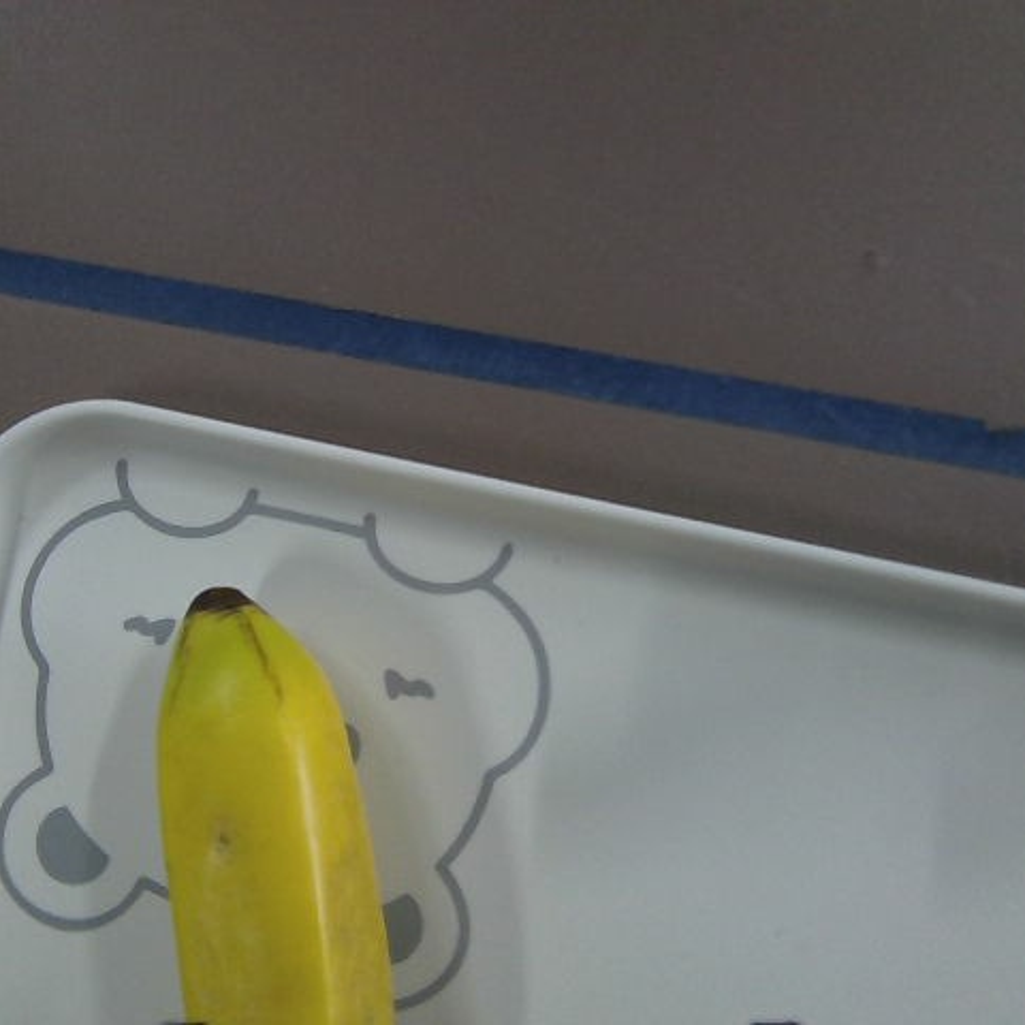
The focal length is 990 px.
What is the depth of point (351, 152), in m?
0.212
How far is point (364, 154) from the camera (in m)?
0.212
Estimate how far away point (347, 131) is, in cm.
21.2
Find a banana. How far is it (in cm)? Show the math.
Pixel: (282, 940)
Opposite edges: (163, 824), (360, 798)
Size in pixels = √((360 − 163)² + (824 − 798)²) = 199 px
Real size ≈ 3.5 cm
Depth = focal length × real size / size in pixels = 990 × 3.5 / 199 = 17.4 cm
